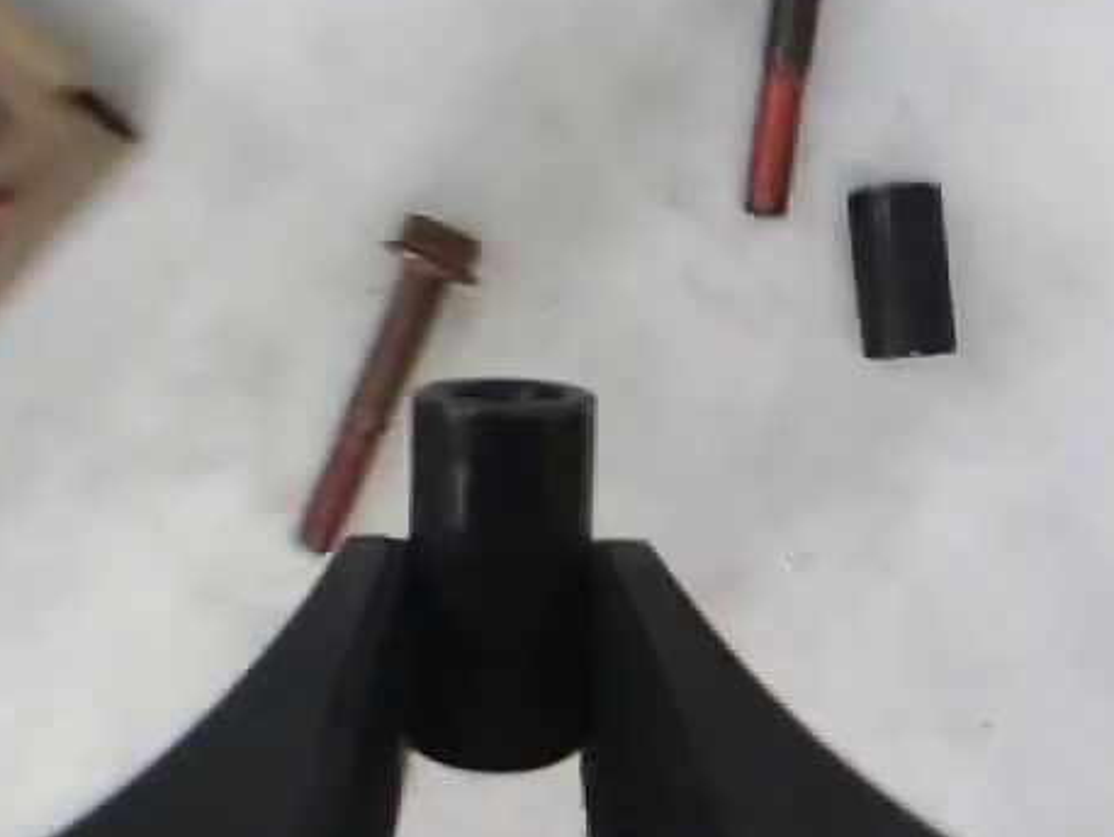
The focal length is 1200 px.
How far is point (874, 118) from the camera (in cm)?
24.0
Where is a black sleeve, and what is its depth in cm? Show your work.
Location: (504, 468)
Endpoints: (496, 770), (502, 381)
Apparent span = √((502 - 496)² + (770 - 381)²) = 389 px
Real span ≈ 3.6 cm
Depth = focal length · real span / apparent span = 1200 · 3.6 / 389 = 11.1 cm
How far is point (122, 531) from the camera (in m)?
0.247
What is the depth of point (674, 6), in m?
0.239
